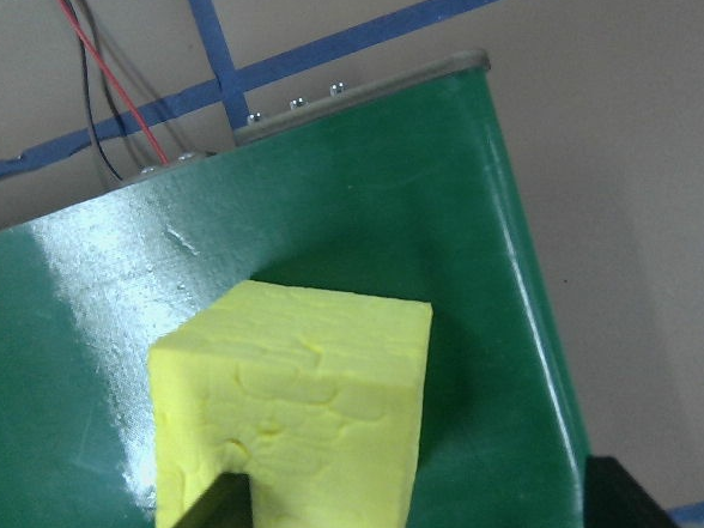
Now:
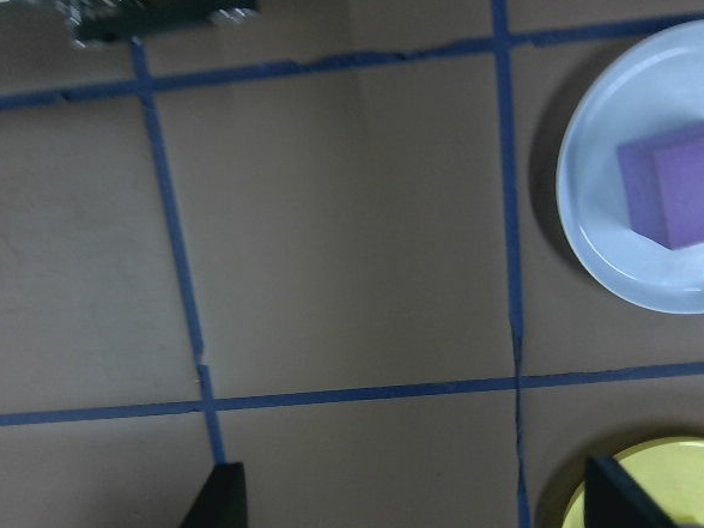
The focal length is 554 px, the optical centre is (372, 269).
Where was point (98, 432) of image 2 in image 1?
out of view
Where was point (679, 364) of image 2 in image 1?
out of view
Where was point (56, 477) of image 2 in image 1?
out of view
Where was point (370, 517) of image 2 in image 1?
out of view
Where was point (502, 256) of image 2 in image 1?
out of view
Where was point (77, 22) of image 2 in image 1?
out of view
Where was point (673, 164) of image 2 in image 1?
out of view
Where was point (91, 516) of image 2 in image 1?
out of view
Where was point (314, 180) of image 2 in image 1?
out of view
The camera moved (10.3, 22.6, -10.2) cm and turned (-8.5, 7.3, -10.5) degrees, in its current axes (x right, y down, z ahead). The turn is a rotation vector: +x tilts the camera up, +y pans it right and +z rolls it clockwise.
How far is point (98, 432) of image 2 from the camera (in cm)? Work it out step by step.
In image 1: out of view, so can't triangulate
Depth ≈ 45.0 cm
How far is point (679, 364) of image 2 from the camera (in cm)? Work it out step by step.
In image 1: out of view, so can't triangulate
Depth ≈ 41.4 cm
